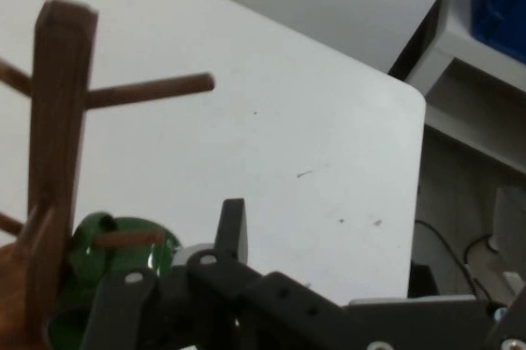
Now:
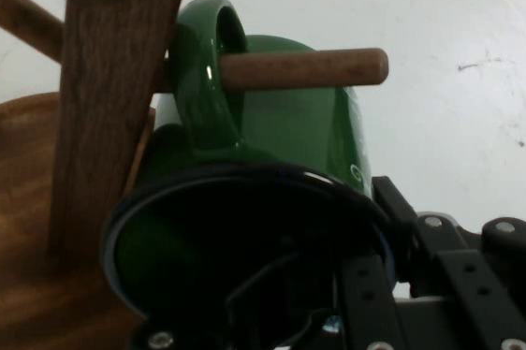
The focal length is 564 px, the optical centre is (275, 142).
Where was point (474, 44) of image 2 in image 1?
[309, 156]
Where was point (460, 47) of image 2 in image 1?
[299, 160]
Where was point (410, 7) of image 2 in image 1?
[263, 138]
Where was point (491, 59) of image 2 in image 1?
[322, 165]
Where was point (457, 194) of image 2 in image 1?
[293, 262]
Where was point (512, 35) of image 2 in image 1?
[339, 144]
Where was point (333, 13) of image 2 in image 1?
[207, 152]
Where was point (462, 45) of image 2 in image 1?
[301, 158]
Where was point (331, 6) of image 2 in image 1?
[206, 147]
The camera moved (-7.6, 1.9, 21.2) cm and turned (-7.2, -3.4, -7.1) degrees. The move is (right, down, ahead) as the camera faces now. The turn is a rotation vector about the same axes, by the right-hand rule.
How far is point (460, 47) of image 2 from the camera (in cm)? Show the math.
Match in image 1: (299, 160)
Lens distortion: small
With the camera's turn undone = (299, 160) rotated by (7.2, 3.4, 7.1) degrees = (335, 94)
Parallax in x = 335 − 460 = -125 px
Pixels from centre = 335 − 275 = 60 px
Depth = (focal length × move right − pixels from centre × move ahead) / parallax = (564 × (-7.6) − 60 × 21.2) / (-125) = (-4286.4 − 1272) / (-125) = -5558.4 / (-125) = 44.5 cm
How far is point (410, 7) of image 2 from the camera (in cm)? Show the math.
Match in image 1: (263, 138)
Lens distortion: small
With the camera's turn undone = (263, 138) rotated by (7.2, 3.4, 7.1) degrees = (301, 67)
Parallax in x = 301 − 410 = -109 px
Pixels from centre = 301 − 275 = 26 px
Depth = (focal length × move right − pixels from centre × move ahead) / parallax = (564 × (-7.6) − 26 × 21.2) / (-109) = (-4286.4 − 551.2) / (-109) = -4837.6 / (-109) = 44.4 cm
